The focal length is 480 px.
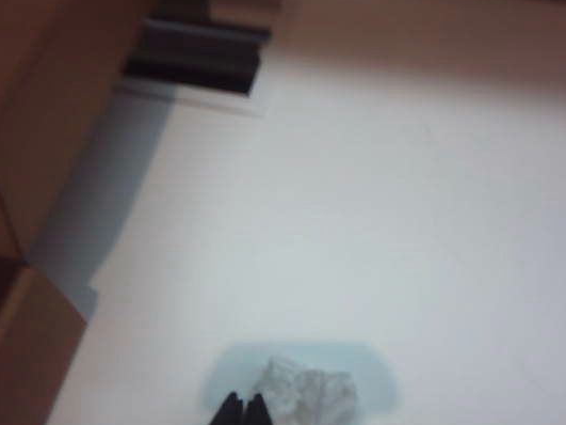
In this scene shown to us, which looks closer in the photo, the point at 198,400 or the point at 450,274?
the point at 198,400

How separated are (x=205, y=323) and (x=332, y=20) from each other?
23.4 centimetres

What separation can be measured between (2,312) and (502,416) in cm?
20.7

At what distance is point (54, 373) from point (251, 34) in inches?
9.80

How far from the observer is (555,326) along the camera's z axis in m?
0.229

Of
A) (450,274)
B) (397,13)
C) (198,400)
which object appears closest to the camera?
(198,400)

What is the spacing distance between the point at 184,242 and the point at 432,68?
7.76 inches

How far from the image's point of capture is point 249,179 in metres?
0.281

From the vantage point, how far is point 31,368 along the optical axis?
0.644 feet

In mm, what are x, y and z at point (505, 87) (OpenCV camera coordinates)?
(142, -80, 310)

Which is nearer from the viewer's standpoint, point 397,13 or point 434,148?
point 434,148

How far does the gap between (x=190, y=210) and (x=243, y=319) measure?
0.071 m

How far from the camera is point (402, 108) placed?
0.305 metres

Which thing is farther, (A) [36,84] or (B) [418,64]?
(B) [418,64]

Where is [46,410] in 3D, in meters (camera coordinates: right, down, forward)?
(-0.103, 0.086, 0.212)

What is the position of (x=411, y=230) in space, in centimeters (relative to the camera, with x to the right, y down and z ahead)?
(6.9, 0.9, 25.9)

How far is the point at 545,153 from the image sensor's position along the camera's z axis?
282 millimetres

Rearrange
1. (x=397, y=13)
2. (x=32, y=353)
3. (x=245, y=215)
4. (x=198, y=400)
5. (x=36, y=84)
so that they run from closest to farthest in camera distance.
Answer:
(x=36, y=84)
(x=32, y=353)
(x=198, y=400)
(x=245, y=215)
(x=397, y=13)

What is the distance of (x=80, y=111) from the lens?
0.210 metres

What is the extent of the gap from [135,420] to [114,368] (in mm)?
26

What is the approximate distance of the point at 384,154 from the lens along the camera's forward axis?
287 mm

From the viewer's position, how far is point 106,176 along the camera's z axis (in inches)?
11.29

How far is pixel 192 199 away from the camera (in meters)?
0.275
